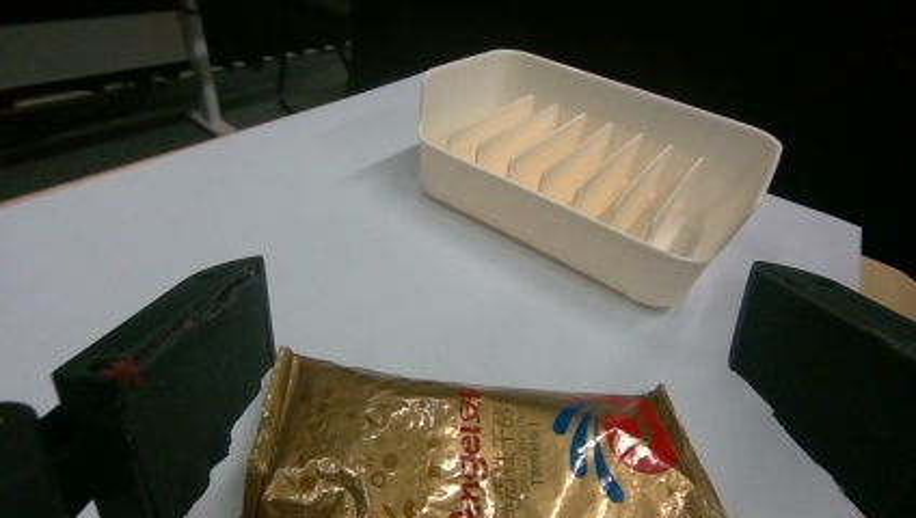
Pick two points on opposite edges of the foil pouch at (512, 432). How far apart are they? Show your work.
True size ≈ 18.6 cm
Endpoints: (258, 432), (683, 432)
Size in the image = 683 - 258 = 425 px
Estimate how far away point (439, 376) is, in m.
0.249
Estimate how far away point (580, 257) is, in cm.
31.3
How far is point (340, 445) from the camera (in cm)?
18.5
